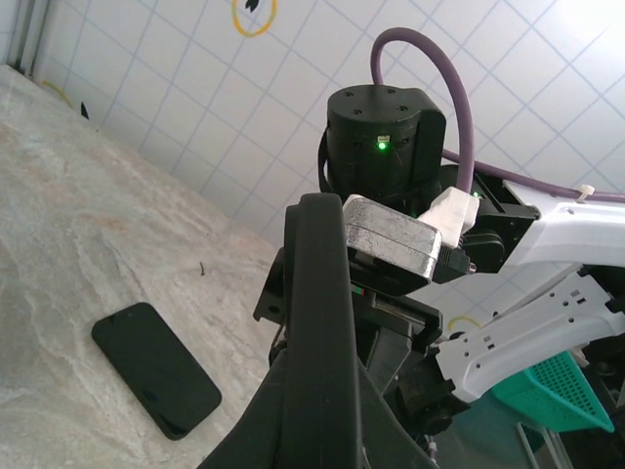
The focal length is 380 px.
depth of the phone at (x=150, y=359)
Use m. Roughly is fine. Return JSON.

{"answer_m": 0.41}

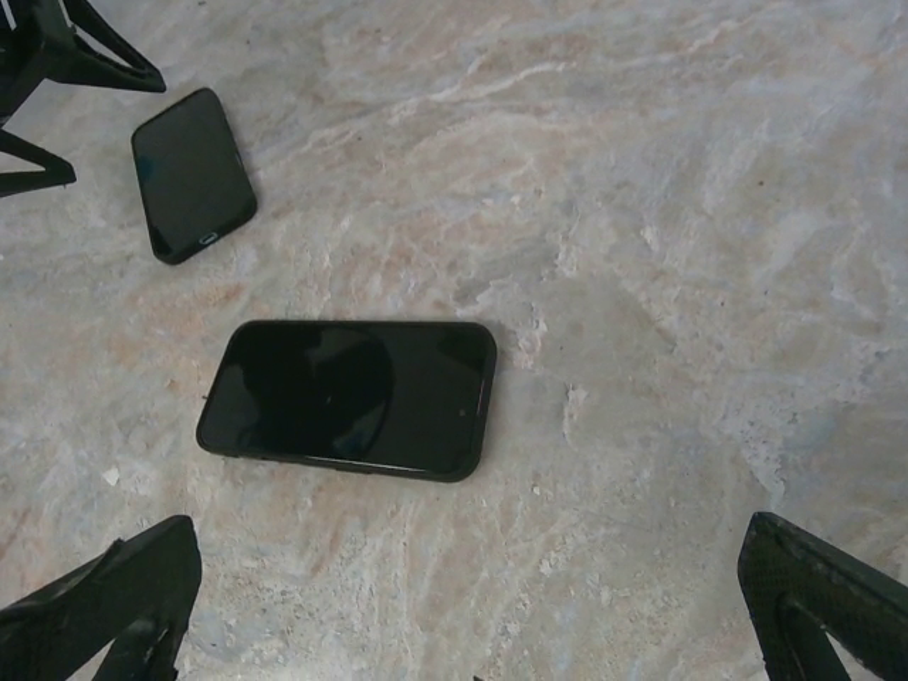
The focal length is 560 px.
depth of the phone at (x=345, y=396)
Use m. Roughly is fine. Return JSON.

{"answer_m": 0.26}

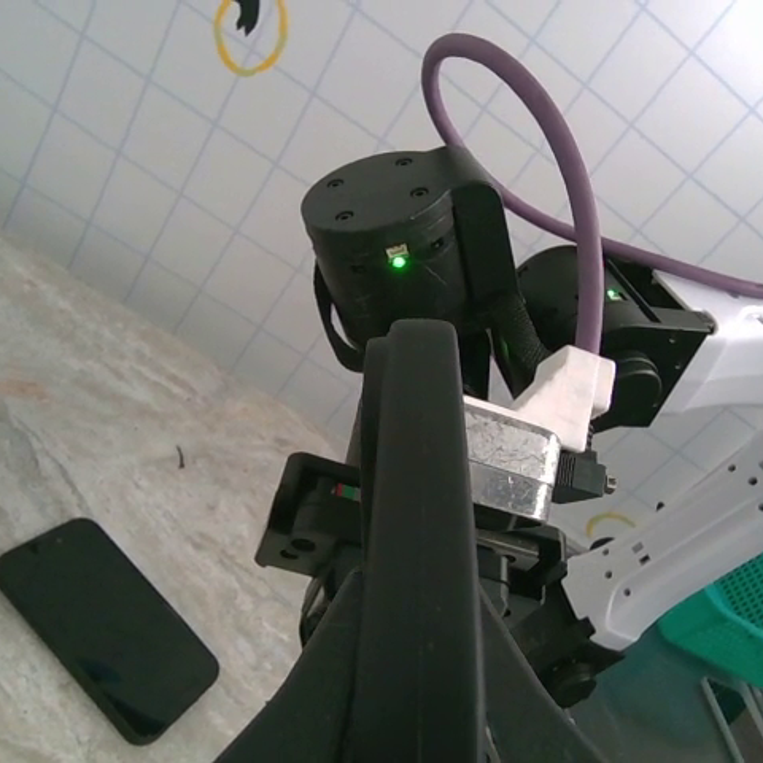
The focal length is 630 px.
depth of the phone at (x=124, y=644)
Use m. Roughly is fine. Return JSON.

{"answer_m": 0.39}

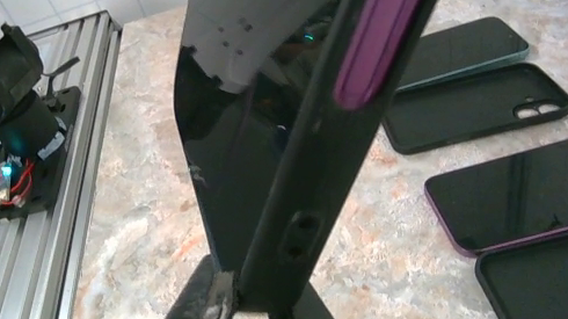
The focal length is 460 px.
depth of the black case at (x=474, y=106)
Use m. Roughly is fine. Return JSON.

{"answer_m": 0.40}

